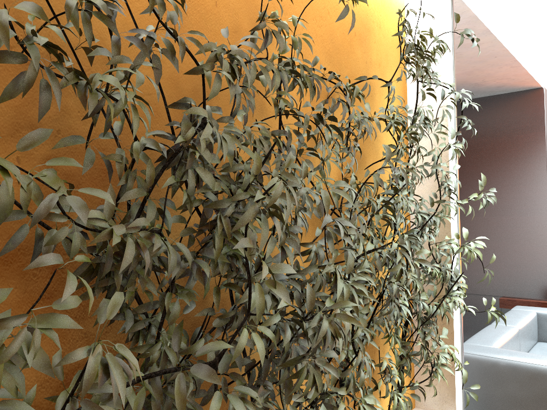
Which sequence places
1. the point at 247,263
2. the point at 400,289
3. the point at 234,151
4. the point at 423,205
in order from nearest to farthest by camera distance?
the point at 247,263 → the point at 234,151 → the point at 400,289 → the point at 423,205

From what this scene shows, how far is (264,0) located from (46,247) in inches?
53.2

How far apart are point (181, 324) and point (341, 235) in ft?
1.82

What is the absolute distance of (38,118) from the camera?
93cm

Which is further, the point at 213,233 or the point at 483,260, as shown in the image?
the point at 483,260

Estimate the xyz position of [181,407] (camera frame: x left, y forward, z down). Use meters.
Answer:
(0.17, 0.88, 0.38)

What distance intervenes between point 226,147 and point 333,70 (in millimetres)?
1249

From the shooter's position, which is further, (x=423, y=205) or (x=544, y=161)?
(x=544, y=161)

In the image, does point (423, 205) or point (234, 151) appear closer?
point (234, 151)

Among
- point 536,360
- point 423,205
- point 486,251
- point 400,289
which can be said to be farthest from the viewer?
point 486,251

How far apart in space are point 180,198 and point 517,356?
2616mm

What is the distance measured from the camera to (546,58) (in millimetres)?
5597

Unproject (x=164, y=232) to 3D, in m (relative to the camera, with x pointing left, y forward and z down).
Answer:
(0.34, 1.48, 0.09)

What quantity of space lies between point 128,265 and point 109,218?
0.11 m

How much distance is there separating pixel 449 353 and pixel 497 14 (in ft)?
9.21

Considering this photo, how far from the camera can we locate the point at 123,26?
4.55 feet

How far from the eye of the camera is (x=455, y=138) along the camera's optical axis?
291 centimetres

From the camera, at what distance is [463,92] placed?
254 centimetres

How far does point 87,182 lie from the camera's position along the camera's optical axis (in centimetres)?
128

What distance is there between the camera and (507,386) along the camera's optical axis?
3018 millimetres

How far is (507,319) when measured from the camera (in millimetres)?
4117

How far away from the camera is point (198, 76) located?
1.61 meters

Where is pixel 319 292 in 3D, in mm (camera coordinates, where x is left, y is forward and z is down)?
(-149, 1548, 287)
